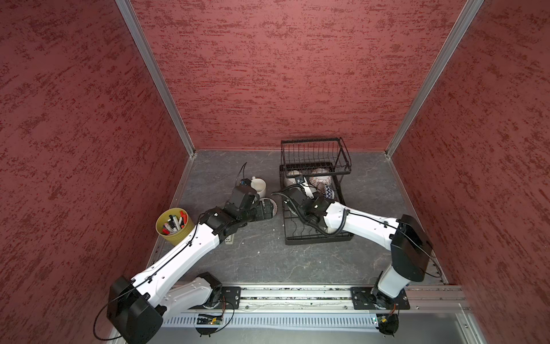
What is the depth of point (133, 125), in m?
0.793
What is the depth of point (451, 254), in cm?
82.2
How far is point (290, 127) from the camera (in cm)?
113.9
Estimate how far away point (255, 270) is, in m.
0.819
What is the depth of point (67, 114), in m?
0.545
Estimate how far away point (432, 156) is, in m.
0.932
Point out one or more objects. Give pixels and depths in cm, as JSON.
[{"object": "aluminium front rail", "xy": [420, 298], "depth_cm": 76.6}]
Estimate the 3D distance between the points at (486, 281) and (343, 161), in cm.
61.0
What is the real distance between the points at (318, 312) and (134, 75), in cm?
110.9
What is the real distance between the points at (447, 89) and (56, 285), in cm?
143.0
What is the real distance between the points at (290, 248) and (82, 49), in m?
0.944
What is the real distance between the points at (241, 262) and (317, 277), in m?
0.308
